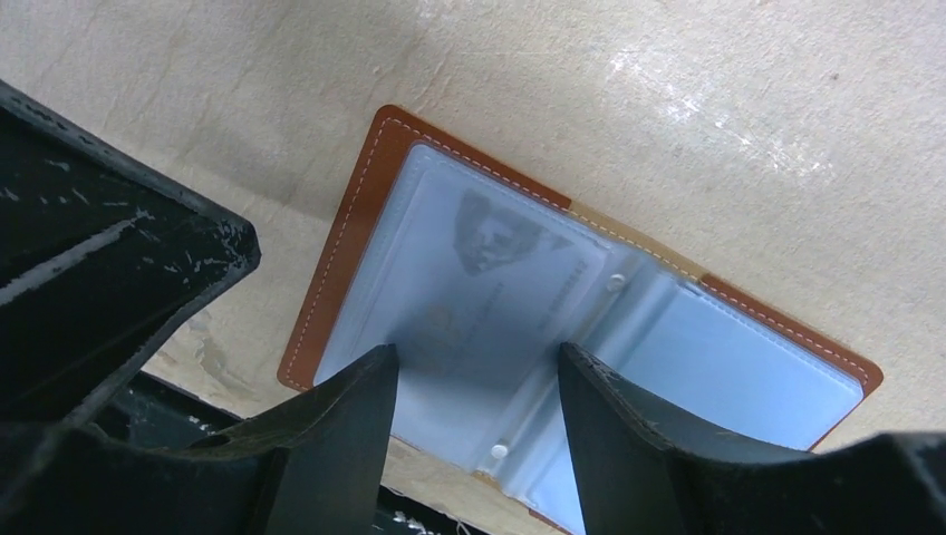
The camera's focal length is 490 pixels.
(1) Tell me whether the jaws would still fall short of the card holder at (474, 272) once pushed 3 cm along their axis.
Solution: No.
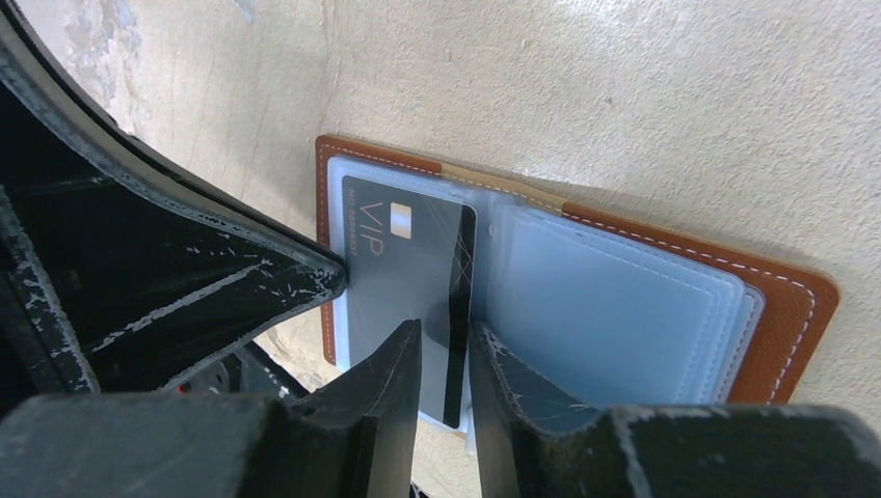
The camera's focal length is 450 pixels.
(2) Tell me whether the jaws would still fall short of the black card at (408, 230) once pushed 4 cm along their axis.
Solution: No.
